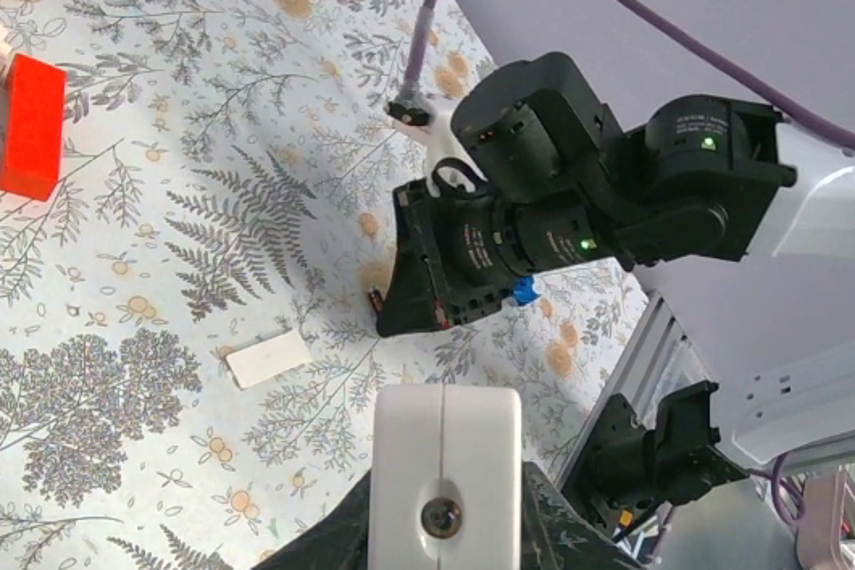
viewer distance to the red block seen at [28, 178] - 371 mm
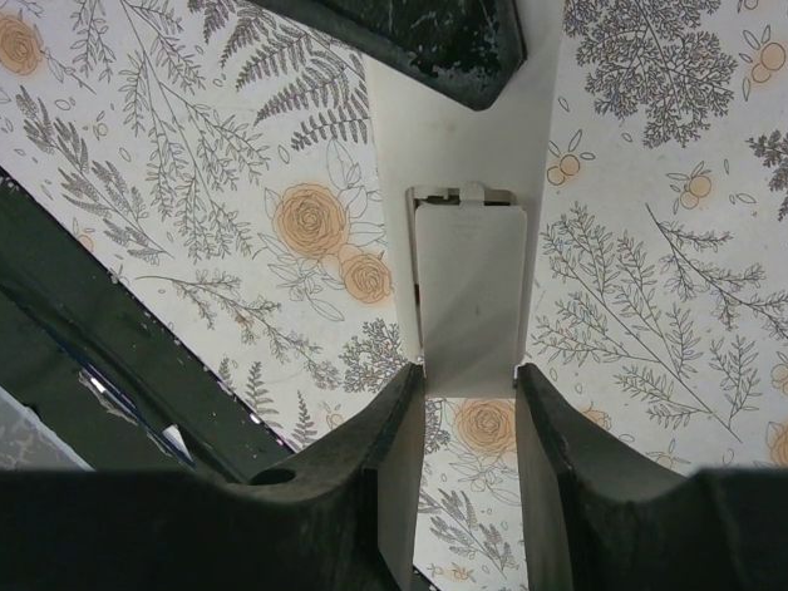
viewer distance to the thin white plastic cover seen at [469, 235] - 120 mm
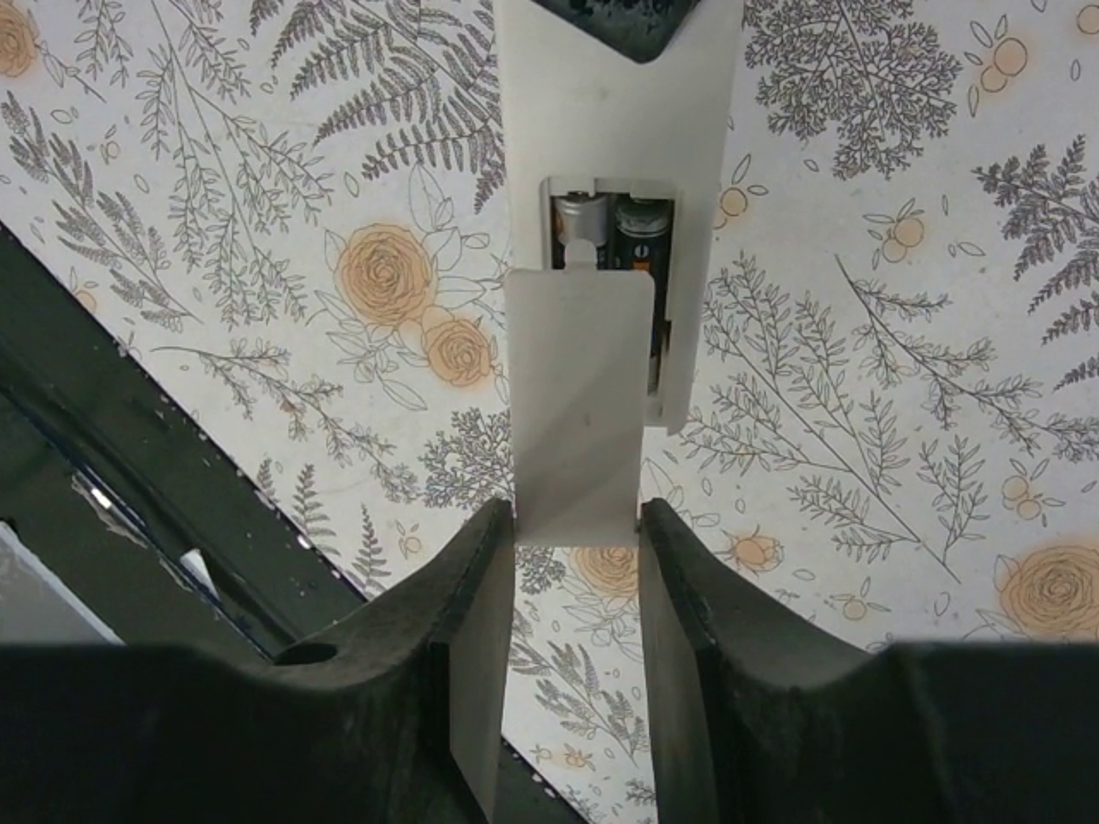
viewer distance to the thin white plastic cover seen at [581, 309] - 121 mm
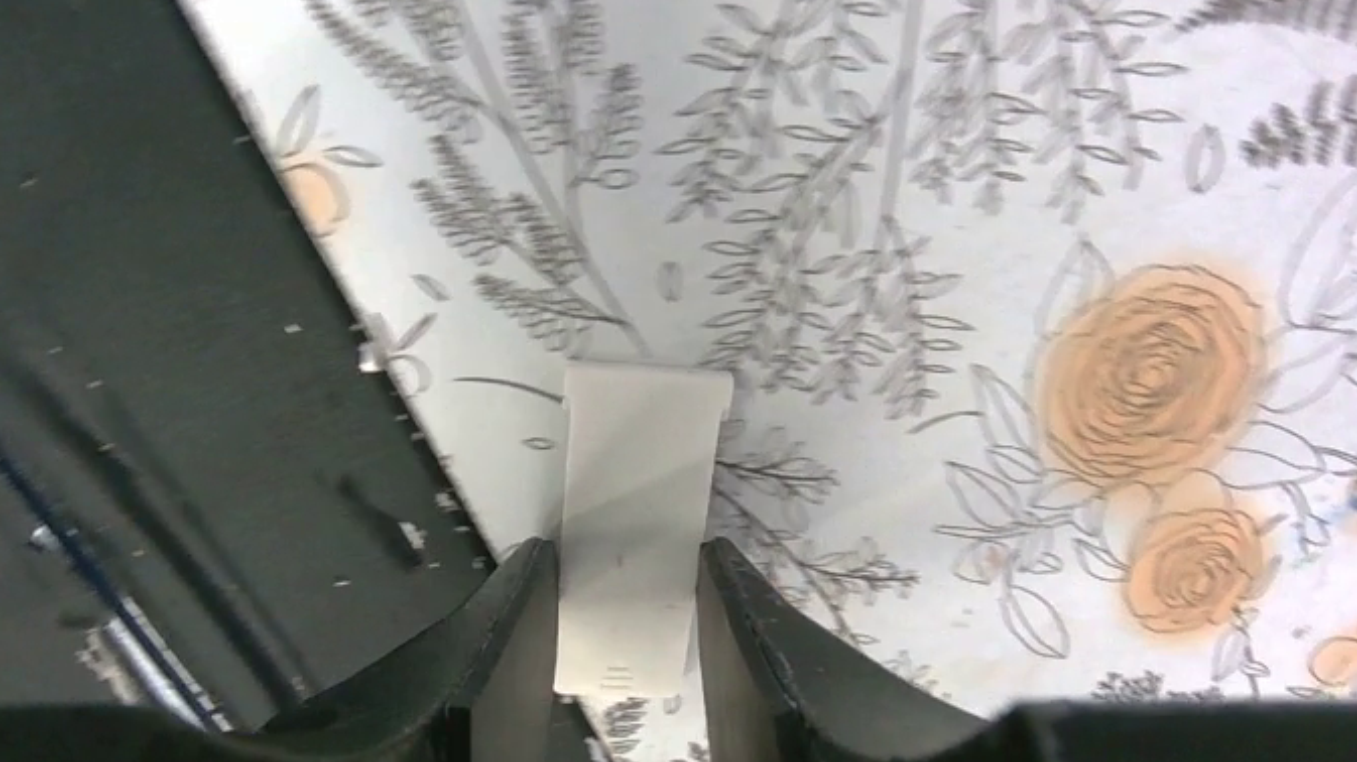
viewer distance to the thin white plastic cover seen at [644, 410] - 140 mm
